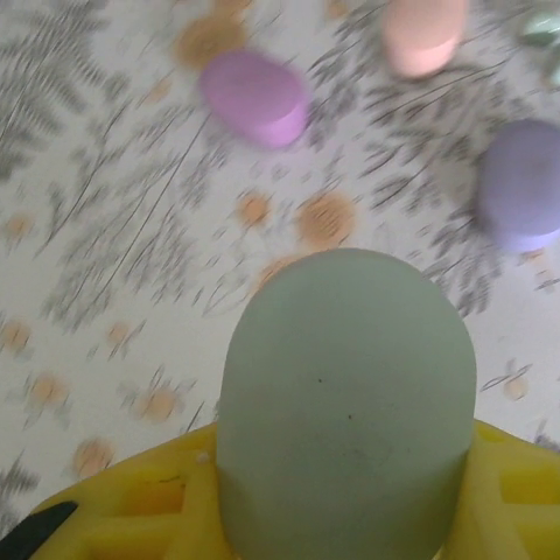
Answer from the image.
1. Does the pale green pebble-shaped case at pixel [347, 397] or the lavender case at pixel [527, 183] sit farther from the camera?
The lavender case sits farther back.
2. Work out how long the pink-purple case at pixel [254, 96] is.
My estimate is 59 mm.
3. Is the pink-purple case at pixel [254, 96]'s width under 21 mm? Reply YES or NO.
NO
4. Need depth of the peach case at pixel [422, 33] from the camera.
It's 225 mm away.
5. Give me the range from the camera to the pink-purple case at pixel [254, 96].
224 mm or so.
